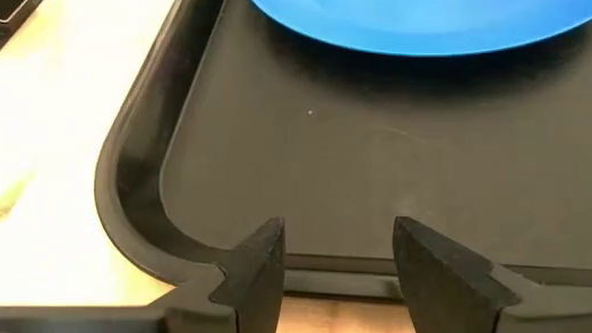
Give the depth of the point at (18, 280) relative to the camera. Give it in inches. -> About 6.1 in from the camera.
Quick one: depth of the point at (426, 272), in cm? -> Maybe 8.2 cm.
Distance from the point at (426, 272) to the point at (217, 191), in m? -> Just about 0.110 m.
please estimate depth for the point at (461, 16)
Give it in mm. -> 207 mm or so.
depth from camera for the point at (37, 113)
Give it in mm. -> 214 mm from the camera.
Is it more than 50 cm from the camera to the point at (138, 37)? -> no
